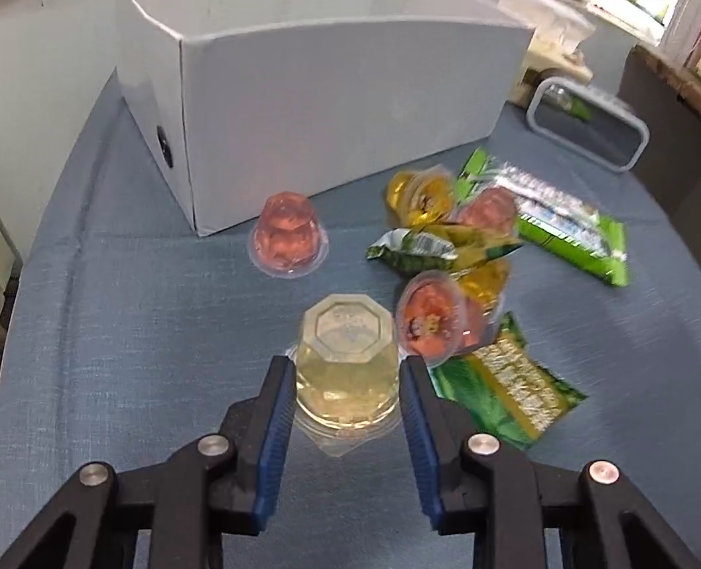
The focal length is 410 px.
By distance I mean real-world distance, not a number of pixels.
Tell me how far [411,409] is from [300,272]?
13.9 cm

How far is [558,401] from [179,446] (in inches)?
6.94

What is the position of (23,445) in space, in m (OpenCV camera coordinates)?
(-0.154, 0.079, 0.135)

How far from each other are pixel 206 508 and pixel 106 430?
127 millimetres

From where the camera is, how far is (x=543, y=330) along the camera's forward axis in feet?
0.760

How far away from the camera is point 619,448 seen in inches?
7.45

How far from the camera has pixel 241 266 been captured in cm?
22.1

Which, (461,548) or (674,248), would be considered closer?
(461,548)

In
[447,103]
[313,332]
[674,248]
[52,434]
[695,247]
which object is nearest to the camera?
[313,332]

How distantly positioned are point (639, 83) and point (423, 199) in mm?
770

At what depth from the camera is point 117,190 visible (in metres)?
0.236

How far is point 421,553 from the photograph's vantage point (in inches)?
5.84

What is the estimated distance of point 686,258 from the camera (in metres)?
0.315

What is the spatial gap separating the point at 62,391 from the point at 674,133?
1.220 meters

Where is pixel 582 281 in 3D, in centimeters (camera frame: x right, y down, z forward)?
(17.0, 0.0, 26.4)

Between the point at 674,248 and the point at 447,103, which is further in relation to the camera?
the point at 674,248

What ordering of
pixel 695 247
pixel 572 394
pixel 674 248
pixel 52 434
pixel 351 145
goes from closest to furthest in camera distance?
pixel 52 434 < pixel 572 394 < pixel 351 145 < pixel 674 248 < pixel 695 247

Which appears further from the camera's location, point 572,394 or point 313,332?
point 572,394

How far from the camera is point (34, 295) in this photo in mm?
181

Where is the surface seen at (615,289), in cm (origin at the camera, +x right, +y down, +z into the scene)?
(20.2, 0.7, 26.5)

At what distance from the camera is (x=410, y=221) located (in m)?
0.242

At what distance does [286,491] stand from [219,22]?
1.207 feet

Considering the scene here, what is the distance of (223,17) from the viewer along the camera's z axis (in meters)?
0.299
